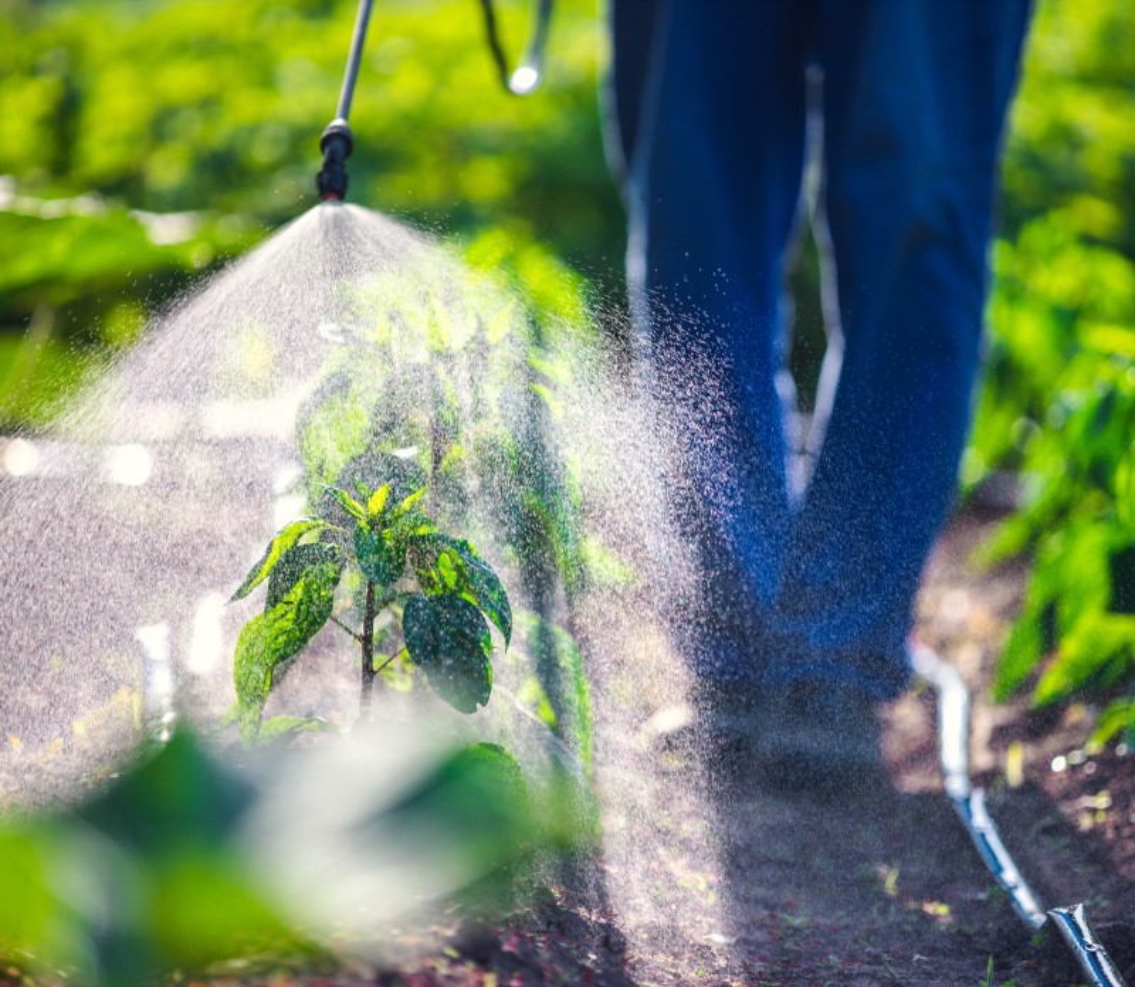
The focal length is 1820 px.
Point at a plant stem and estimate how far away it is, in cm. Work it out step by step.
Location: (368, 653)
Opposite edges: (365, 719), (369, 580)
Apparent span = sqrt((369 - 365)^2 + (719 - 580)^2) = 139 px
Physical span: about 8.8 cm
Depth = focal length * physical span / apparent span = 1820 * 8.8 / 139 = 115.2 cm
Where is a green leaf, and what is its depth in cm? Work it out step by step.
Location: (281, 637)
Opposite edges: (241, 731), (331, 560)
Apparent span = sqrt((331 - 241)^2 + (731 - 560)^2) = 193 px
Physical span: about 11.7 cm
Depth = focal length * physical span / apparent span = 1820 * 11.7 / 193 = 110.3 cm
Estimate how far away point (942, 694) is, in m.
1.582
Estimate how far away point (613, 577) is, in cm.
131.7
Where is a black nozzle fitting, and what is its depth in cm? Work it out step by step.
Location: (334, 159)
Opposite edges: (329, 199), (339, 116)
Apparent span = sqrt((339 - 329)^2 + (199 - 116)^2) = 84 px
Physical span: about 6.1 cm
Depth = focal length * physical span / apparent span = 1820 * 6.1 / 84 = 132.2 cm
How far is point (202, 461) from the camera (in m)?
1.343
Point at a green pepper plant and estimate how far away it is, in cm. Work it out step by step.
Location: (392, 583)
Opposite edges: (230, 600), (502, 589)
Apparent span = sqrt((502 - 230)^2 + (600 - 589)^2) = 272 px
Physical span: about 16.7 cm
Depth = focal length * physical span / apparent span = 1820 * 16.7 / 272 = 111.7 cm
